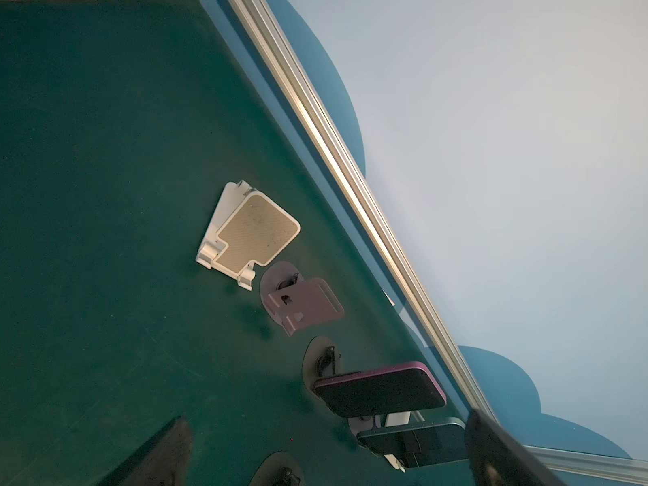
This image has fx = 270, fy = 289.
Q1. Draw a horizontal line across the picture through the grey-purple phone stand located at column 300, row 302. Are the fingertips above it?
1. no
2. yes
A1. 1.

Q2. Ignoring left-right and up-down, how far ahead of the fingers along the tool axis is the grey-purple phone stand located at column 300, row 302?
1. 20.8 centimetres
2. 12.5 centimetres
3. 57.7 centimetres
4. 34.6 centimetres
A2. 1.

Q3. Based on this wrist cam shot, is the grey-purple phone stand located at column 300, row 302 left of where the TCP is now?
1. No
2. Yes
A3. 2.

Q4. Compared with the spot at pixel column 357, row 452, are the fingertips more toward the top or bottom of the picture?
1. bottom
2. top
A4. 2.

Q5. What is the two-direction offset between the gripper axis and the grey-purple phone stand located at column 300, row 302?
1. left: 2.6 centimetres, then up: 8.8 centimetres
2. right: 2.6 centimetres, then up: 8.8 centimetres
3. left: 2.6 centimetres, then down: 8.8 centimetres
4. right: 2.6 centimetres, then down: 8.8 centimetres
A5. 3.

